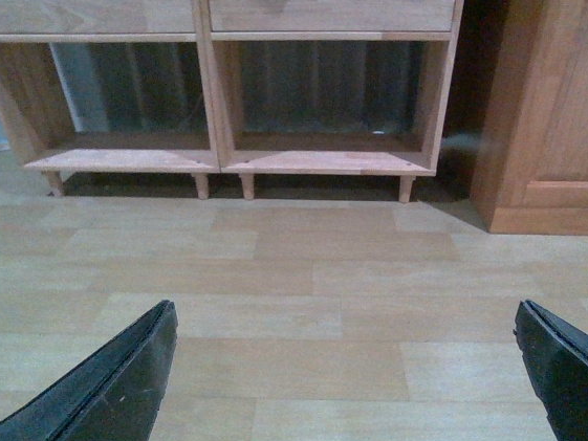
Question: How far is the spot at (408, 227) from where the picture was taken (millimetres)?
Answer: 1077 millimetres

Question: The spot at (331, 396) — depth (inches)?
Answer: 26.3 inches

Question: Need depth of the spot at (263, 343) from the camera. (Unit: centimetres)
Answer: 76.9 centimetres

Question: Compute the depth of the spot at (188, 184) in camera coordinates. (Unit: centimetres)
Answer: 124.7 centimetres

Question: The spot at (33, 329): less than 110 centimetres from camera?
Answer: yes

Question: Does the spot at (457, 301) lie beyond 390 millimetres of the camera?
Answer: yes

